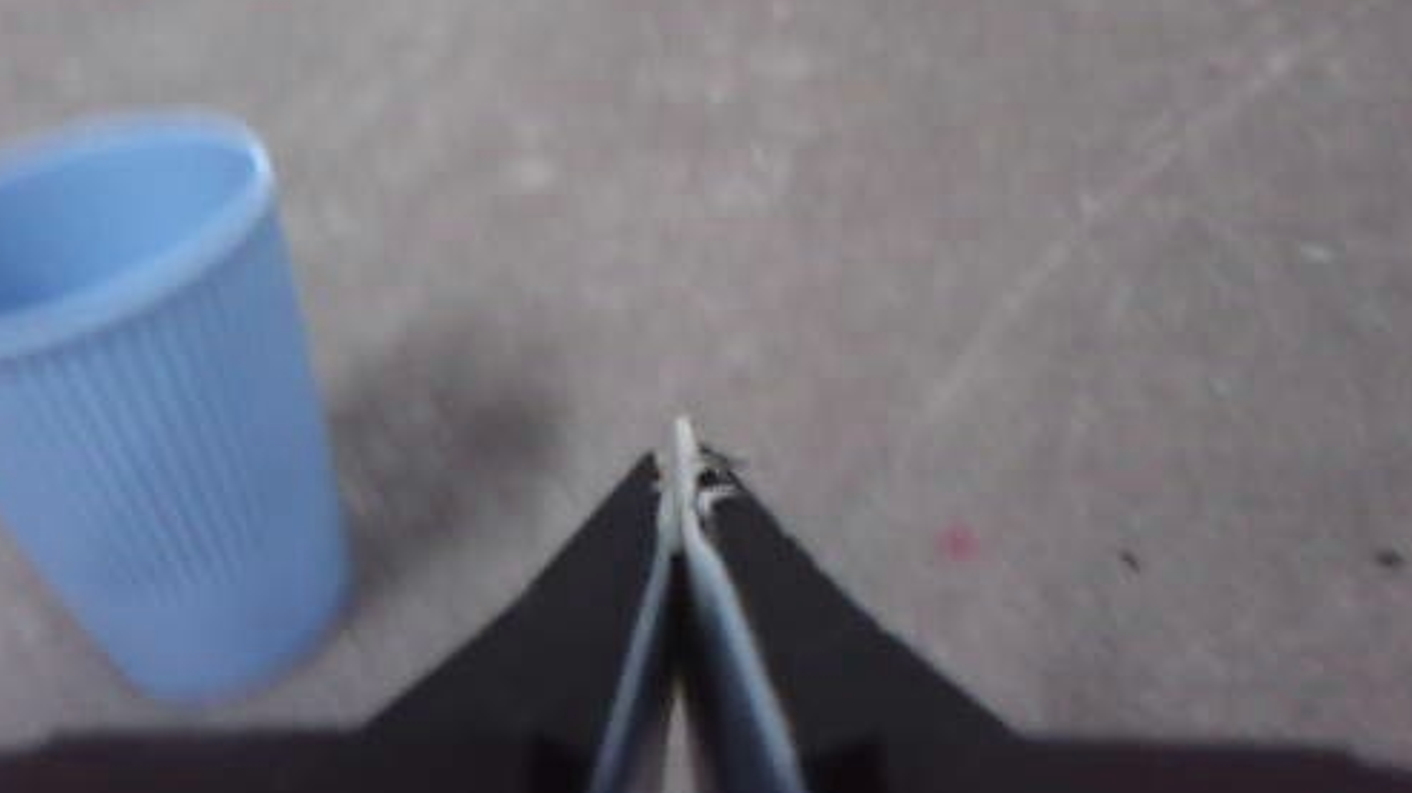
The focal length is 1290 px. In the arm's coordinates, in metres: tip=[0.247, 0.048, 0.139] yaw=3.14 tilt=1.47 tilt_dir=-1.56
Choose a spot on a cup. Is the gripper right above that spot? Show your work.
Cup: pixel (118, 385)
Spot straight below the gripper: below the image
Gap right in the image ≈ -0.106 m
Gap up in the image ≈ 0.090 m
Image right, in the arm's axes = (cos(yaw), sin(yaw)) = (cos(3.14), sin(3.14)) = (-1.000, 0.002)
Image up, in the arm's axes = (-sin(yaw), cos(yaw)) = (-0.002, -1.000)
Move = gap right × image right + gap up × image up = -0.106 × (-1.000, 0.002) + 0.090 × (-0.002, -1.000) = (0.106, -0.090) m
New position = tip + move = (0.247, 0.048) + (0.106, -0.090) = (0.353, -0.042) m
Length of the move = √(0.106² + (-0.090)²) = 0.139 m
Lined up (within 0.02 m)? 0.139 ≥ 0.02, so no
